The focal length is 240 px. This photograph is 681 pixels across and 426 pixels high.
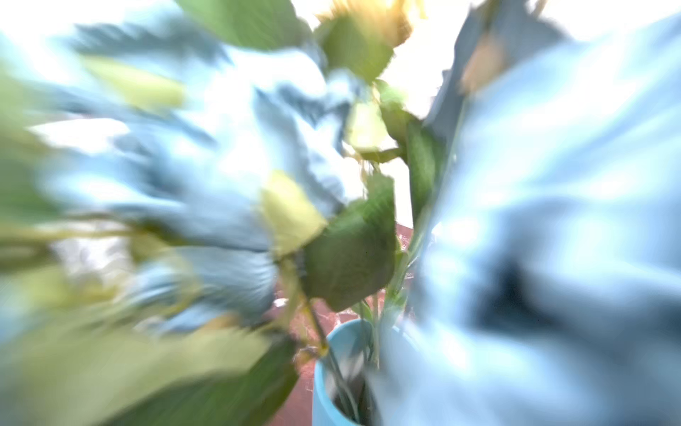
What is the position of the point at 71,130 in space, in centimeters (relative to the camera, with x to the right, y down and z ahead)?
(-6.9, -2.0, 6.2)

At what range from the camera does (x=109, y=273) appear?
6.7 cm

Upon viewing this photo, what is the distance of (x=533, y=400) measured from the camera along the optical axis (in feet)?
0.147

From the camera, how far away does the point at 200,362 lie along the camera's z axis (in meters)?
0.065

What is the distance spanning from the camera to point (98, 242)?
0.067 m

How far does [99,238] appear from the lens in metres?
0.067

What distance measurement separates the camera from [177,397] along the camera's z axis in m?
0.061

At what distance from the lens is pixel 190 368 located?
0.062 metres

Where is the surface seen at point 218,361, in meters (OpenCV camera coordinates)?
(-0.034, 0.039, 0.067)

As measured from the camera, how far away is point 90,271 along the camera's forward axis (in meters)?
0.065

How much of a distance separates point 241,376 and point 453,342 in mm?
61

